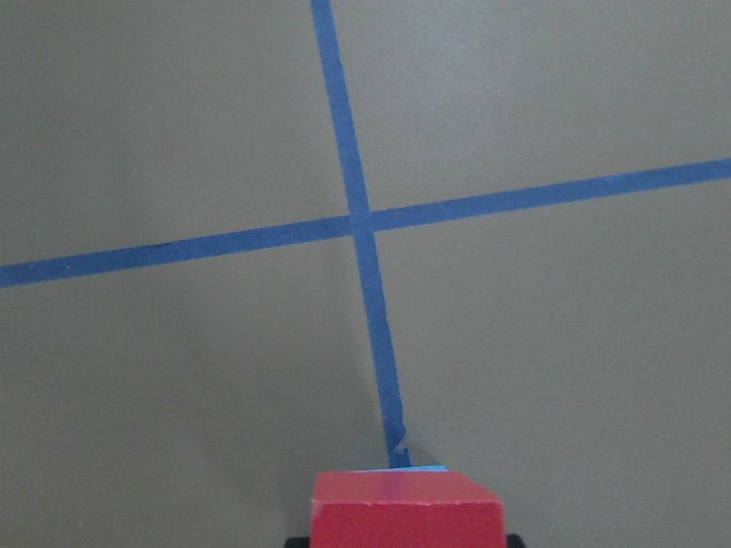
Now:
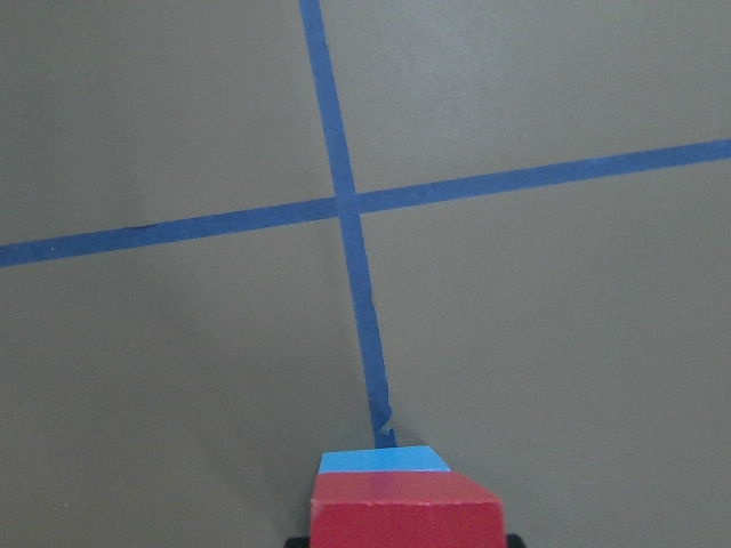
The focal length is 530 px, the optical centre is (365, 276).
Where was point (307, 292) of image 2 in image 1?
[322, 311]
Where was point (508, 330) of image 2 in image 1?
[523, 349]
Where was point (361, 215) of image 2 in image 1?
[375, 233]
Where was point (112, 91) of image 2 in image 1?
[128, 110]
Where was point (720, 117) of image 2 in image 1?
out of view
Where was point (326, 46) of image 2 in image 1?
[340, 64]
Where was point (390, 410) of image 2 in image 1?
[404, 429]
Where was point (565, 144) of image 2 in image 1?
[580, 162]
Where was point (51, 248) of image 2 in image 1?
[68, 266]
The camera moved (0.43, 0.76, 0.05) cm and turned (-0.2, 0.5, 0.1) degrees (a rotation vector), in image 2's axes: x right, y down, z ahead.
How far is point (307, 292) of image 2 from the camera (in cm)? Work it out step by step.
In image 1: (322, 311)
Lens distortion: small
Without the rotation = (322, 311) rotated by (0.2, -0.5, -0.1) degrees = (317, 309)
Parallax in y = 309 − 292 = 17 px
Pixels from centre = 309 − 276 = 33 px
Depth = (focal length × move down − pixels from centre × move ahead) ÷ parallax = (530 × 0.76 − 33 × 0.05) ÷ 17 = (402.8 − 1.65) ÷ 17 = 401.15 ÷ 17 = 23.6 cm
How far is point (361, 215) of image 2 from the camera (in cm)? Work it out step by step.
In image 1: (375, 233)
Lens distortion: small
Without the rotation = (375, 233) rotated by (0.2, -0.5, -0.1) degrees = (370, 231)
Parallax in y = 231 − 215 = 16 px
Pixels from centre = 231 − 276 = -45 px
Depth = (focal length × move down − pixels from centre × move ahead) ÷ parallax = (530 × 0.76 − (-45) × 0.05) ÷ 16 = (402.8 − (-2.25)) ÷ 16 = 405.05 ÷ 16 = 25.3 cm
